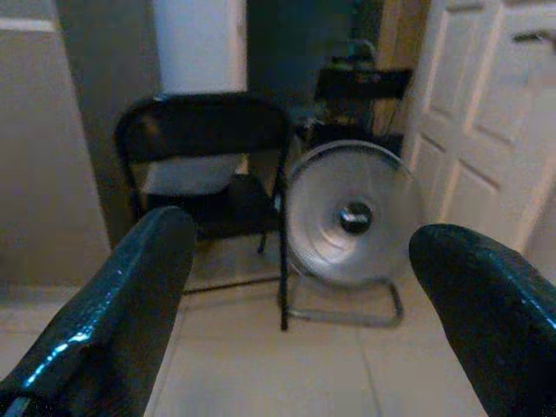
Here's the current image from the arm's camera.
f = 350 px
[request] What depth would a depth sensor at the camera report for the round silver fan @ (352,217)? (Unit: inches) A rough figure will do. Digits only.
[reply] 39
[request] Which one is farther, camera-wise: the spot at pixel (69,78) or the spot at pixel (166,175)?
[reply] spot at pixel (166,175)
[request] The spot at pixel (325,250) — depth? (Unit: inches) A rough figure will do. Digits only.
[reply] 40
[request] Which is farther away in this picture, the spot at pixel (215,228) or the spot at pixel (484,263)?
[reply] spot at pixel (215,228)
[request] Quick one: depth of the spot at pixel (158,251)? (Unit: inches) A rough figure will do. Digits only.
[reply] 3
